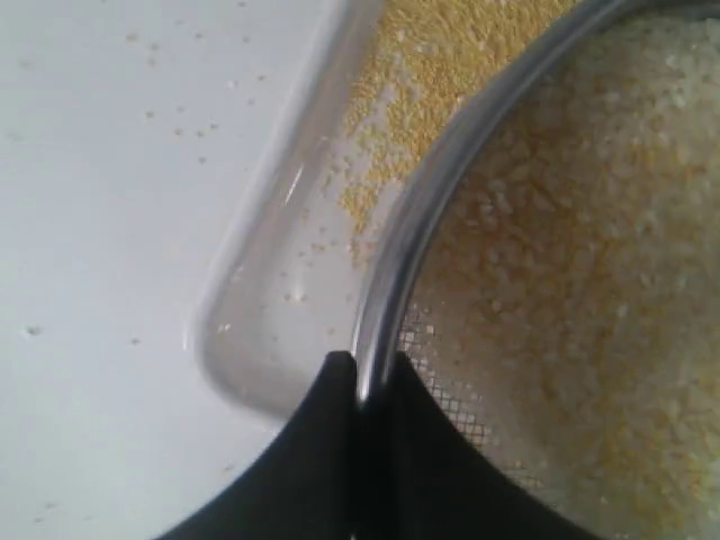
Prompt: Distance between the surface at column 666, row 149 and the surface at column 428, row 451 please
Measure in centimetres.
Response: That's roughly 12.0 centimetres.

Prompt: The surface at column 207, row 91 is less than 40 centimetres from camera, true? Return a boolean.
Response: True

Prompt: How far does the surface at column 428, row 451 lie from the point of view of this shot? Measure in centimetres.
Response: It's roughly 7.9 centimetres from the lens.

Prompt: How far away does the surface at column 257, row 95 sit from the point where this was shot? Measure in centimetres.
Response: About 18.8 centimetres.

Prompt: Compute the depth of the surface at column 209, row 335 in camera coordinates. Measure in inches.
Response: Roughly 7.6 inches.

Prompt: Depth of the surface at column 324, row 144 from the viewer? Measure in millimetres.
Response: 193 millimetres from the camera.

